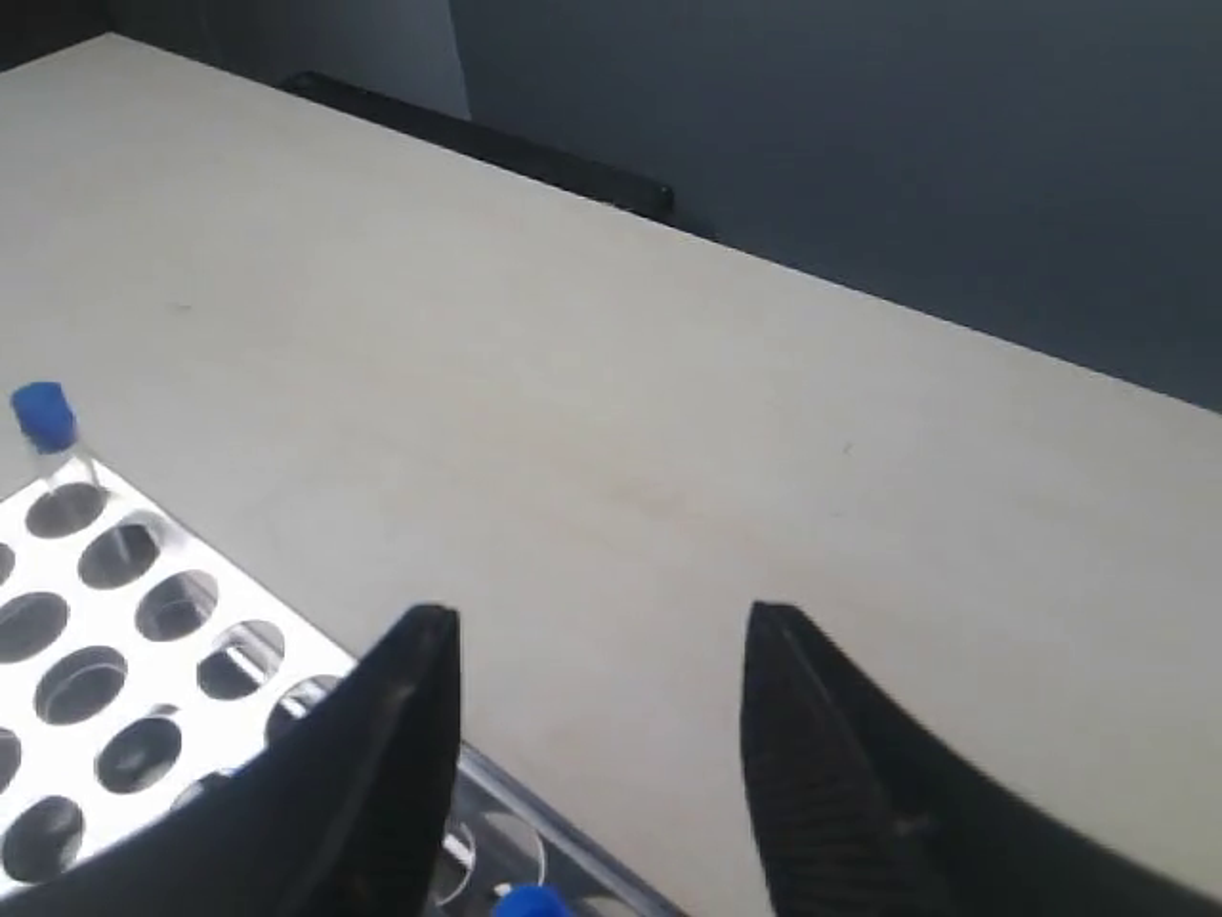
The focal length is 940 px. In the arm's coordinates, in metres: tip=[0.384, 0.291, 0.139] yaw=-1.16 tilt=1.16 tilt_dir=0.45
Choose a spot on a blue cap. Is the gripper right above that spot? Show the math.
Blue cap: at (41, 405)
Going straight down, the gripper lands at: (637, 889)
Gap right in the picture: about -0.143 m
Gap up in the picture: about 0.106 m
Picture right, in the arm's axes = (cos(yaw), sin(yaw)) = (cos(-1.16), sin(-1.16)) = (0.399, -0.917)
Picture up, in the arm's axes = (-sin(yaw), cos(yaw)) = (0.917, 0.399)
Move = gap right * picture right + gap up * picture up = -0.143 * (0.399, -0.917) + 0.106 * (0.917, 0.399) = (0.040, 0.173) m
New position = tip + move = (0.384, 0.291) + (0.040, 0.173) = (0.424, 0.464) m
Length of the move = sqrt(0.040^2 + 0.173^2) = 0.178 m
Lined up (within 0.02 m)? 0.178 >= 0.02, so no
